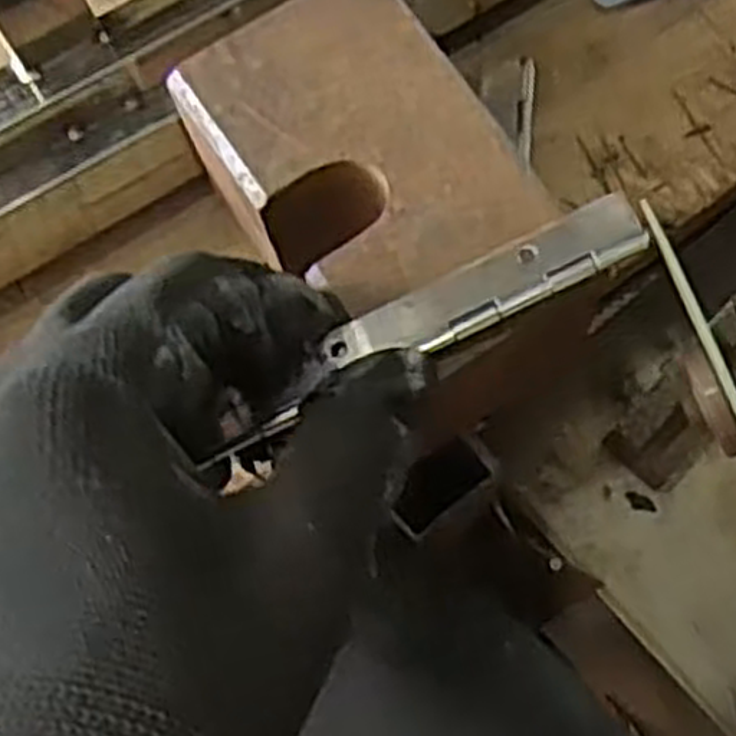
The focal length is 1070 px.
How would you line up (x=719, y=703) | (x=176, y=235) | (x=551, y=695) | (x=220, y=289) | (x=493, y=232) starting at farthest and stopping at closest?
(x=719, y=703)
(x=176, y=235)
(x=551, y=695)
(x=493, y=232)
(x=220, y=289)

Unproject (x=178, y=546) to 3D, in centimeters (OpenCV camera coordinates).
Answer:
(-3.3, 3.1, 19.0)

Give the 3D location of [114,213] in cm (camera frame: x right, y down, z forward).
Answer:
(-8.0, -4.9, 36.1)

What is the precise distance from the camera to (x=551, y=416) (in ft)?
1.384

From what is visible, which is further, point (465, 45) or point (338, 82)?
point (465, 45)

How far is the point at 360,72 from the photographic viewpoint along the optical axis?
0.281 meters

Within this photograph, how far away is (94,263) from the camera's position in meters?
0.343

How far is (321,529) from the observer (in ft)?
0.642

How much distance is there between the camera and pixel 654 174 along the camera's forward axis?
338 millimetres

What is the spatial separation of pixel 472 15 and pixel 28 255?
16.4 centimetres

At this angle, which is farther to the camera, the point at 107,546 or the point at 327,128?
the point at 327,128

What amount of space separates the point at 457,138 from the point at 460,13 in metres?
0.107

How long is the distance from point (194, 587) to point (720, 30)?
0.268 m

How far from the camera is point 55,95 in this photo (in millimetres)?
318

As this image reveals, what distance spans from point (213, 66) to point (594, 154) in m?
0.124

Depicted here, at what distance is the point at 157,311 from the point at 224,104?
0.087m

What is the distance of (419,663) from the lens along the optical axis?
30.8 centimetres

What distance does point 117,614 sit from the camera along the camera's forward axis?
0.182 metres

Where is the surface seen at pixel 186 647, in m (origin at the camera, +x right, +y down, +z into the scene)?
(-0.030, 0.047, 0.183)

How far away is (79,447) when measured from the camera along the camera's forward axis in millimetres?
196

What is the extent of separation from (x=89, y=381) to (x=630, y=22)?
9.28 inches

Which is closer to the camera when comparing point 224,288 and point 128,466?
point 128,466

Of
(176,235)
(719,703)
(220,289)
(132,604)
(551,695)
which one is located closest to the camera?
(132,604)
